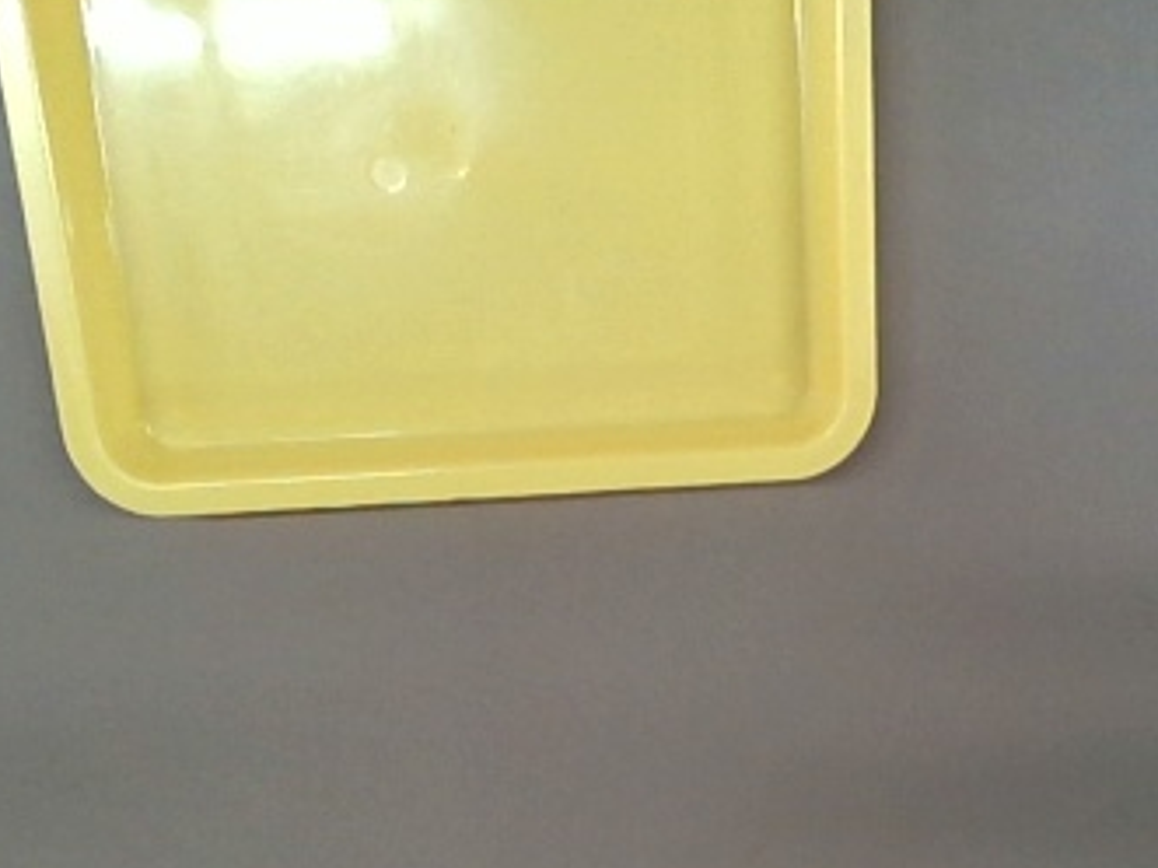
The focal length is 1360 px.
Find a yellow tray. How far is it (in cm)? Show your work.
Location: (442, 113)
Edge pixels: (16, 160), (869, 132)
Apparent size = √((869 - 16)² + (160 - 132)²) = 853 px
Actual size ≈ 34.0 cm
Depth = focal length · actual size / apparent size = 1360 · 34.0 / 853 = 54.2 cm
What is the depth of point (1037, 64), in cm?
56.2
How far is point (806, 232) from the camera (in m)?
0.576
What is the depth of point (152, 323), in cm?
56.9
